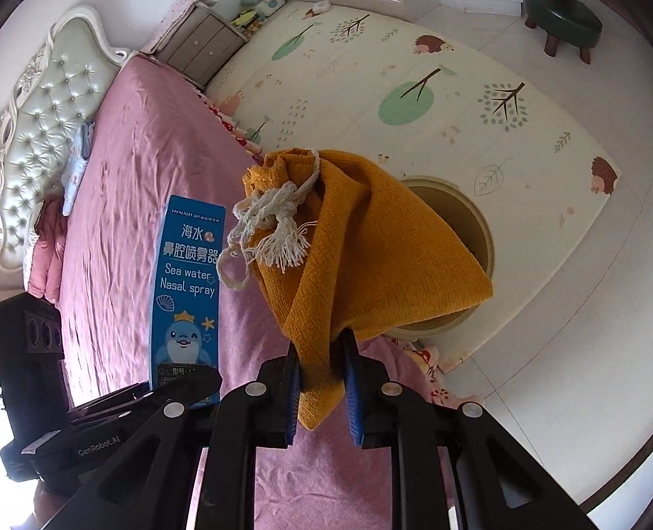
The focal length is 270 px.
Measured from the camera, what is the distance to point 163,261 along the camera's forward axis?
0.15 m

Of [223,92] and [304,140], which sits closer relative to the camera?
[304,140]

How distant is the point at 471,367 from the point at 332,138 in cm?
82.7

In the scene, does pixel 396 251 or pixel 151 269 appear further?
pixel 151 269

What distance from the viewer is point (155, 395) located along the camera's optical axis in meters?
0.12

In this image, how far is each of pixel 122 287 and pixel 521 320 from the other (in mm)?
957

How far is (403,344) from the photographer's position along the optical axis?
0.45m

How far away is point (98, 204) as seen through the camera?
0.61 metres

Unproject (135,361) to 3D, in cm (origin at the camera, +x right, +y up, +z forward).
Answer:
(-37.0, -18.5, 39.7)

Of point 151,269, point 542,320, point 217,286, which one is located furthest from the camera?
point 542,320

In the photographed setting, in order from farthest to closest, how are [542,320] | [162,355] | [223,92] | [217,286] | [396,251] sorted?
1. [223,92]
2. [542,320]
3. [217,286]
4. [162,355]
5. [396,251]

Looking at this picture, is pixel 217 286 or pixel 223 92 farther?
pixel 223 92

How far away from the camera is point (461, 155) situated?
2.144 ft

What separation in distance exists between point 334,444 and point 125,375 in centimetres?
50.7

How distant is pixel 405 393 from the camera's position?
0.07m

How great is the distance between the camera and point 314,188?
4.46 inches

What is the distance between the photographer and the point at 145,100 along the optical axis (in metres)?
0.54

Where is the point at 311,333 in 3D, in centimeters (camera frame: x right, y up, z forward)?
(-0.6, -2.6, 9.9)

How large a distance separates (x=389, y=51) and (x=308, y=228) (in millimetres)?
1066

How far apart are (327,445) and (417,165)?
72.8cm

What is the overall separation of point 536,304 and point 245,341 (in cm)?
70.5

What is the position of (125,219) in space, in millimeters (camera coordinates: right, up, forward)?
(-436, 103, 455)

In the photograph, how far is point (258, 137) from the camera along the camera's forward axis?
3.234 feet
